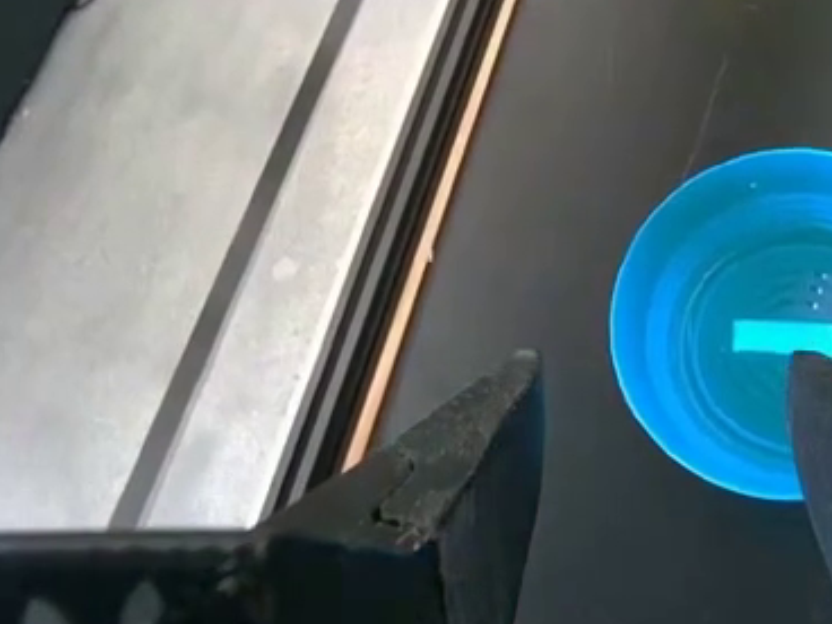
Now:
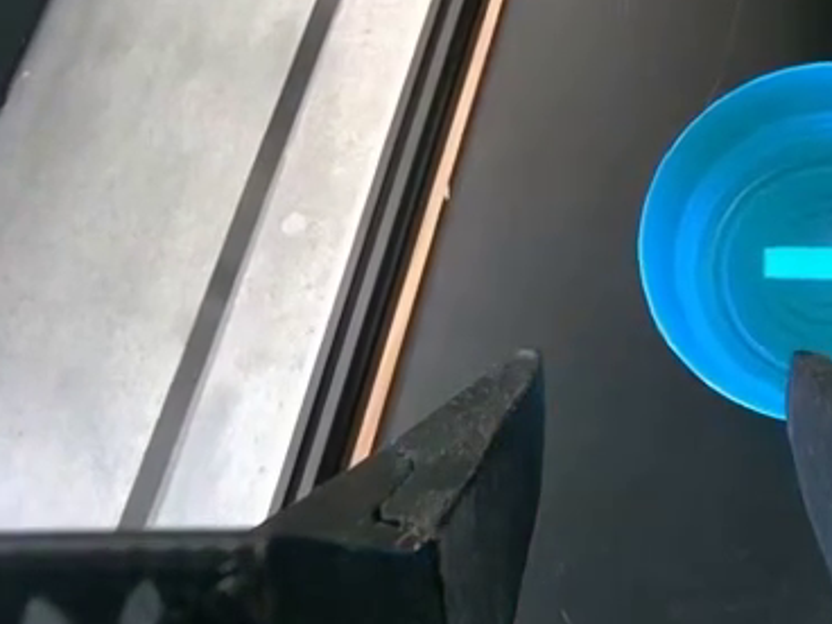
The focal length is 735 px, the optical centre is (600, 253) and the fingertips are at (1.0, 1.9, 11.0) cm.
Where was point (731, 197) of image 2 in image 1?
[703, 270]
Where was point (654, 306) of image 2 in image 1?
[622, 376]
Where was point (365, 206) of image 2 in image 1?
[355, 253]
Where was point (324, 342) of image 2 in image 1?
[307, 390]
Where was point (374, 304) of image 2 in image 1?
[358, 353]
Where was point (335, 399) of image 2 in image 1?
[315, 448]
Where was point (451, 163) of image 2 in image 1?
[436, 225]
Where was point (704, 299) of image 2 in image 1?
[673, 370]
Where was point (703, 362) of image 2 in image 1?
[669, 434]
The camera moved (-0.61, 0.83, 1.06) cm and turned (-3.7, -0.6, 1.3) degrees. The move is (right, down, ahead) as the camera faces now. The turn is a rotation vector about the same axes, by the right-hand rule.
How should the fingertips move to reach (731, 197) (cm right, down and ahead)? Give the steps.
Same point in image 1: (703, 270)
Lens distortion: small
Without the rotation = (703, 270) rotated by (3.7, 0.6, -1.3) degrees = (711, 220)
Shift in y = 220 − 197 = 23 px
Pixels from centre = 220 − 253 = -33 px
Depth = (focal length × move down − pixels from centre × move ahead) ÷ shift = (735 × 0.83 − (-33) × 1.06) ÷ 23 = (610.05 − (-34.98)) ÷ 23 = 645.03 ÷ 23 = 28.0 cm
Right of the camera = (x − centre x) × depth ÷ focal length = (731 − 600) × 28.0 ÷ 735 = 5.0 cm
Down from the camera = (y − centre y) × depth ÷ focal length = (197 − 253) × 28.0 ÷ 735 = -2.1 cm
Offset = (right, down, depth) − fingertips = (5.0, -2.1, 28.0) − (1.0, 1.9, 11.0) = (4.0, -4.0, 17.0) cm
Would the fingertips close on that exact spot? no
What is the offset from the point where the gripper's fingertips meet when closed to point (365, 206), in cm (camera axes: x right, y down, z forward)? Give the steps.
Same point in image 1: (355, 253)
Lens distortion: small
Without the rotation = (355, 253) rotated by (3.7, 0.6, -1.3) degrees = (363, 211)
Shift in y = 211 − 206 = 5 px, too small to triangulate
Depth by eye ≈ 33.1 cm
Right of the camera = (x − centre x) × depth ÷ focal length = (365 − 600) × 33.1 ÷ 735 = -10.6 cm
Down from the camera = (y − centre y) × depth ÷ focal length = (206 − 253) × 33.1 ÷ 735 = -2.1 cm
Offset = (right, down, depth) − fingertips = (-10.6, -2.1, 33.1) − (1.0, 1.9, 11.0) = (-11.6, -4.0, 22.1) cm
Would the fingertips close on that exact spot? no
